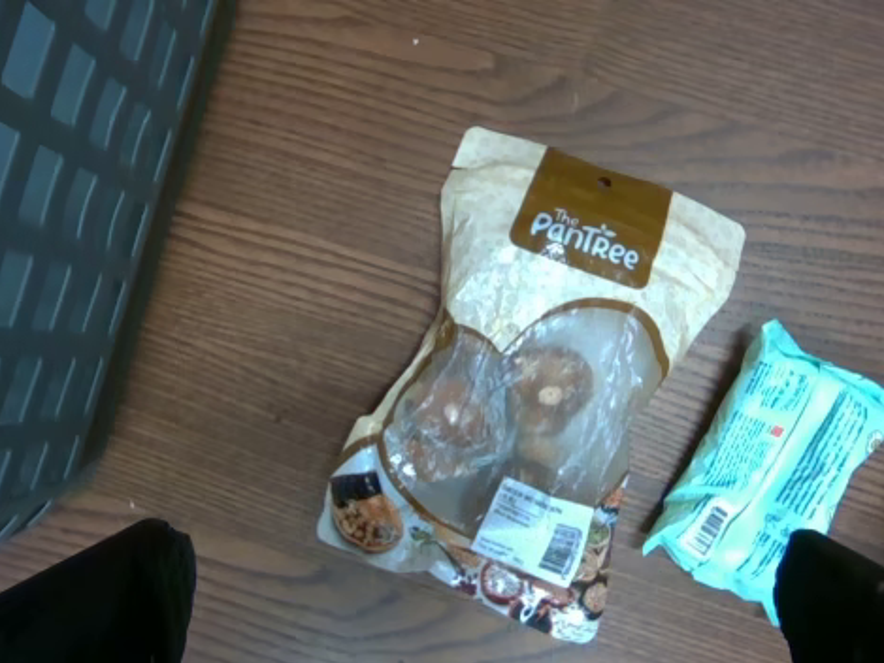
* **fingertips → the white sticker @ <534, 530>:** 19.3cm
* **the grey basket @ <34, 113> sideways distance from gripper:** left 14.0cm
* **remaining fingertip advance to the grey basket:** 13.3cm
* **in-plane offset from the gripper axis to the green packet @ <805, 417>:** right 15.4cm / down 8.6cm
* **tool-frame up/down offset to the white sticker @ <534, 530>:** down 12.9cm
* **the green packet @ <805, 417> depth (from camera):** 28.6cm
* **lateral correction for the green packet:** right 15.4cm
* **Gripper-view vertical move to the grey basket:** up
